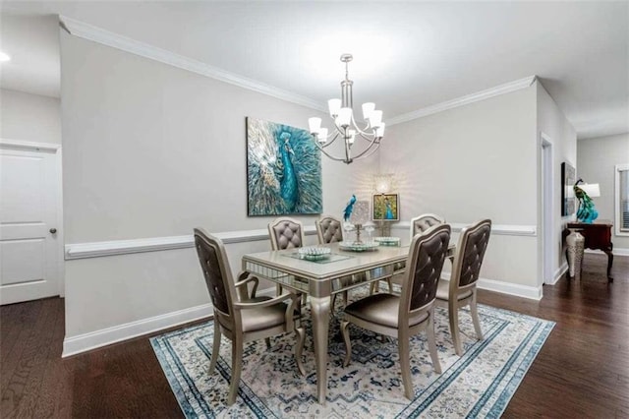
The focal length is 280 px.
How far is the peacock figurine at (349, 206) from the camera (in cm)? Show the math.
Opposite edges: (354, 194), (344, 221)
Real size ≈ 29.3 cm
Apparent size = sqrt((354 - 344)^2 + (221 - 194)^2) = 29 px
Distance from the camera = focal length * real size / apparent size = 280 * 29.3 / 29 = 282.9 cm
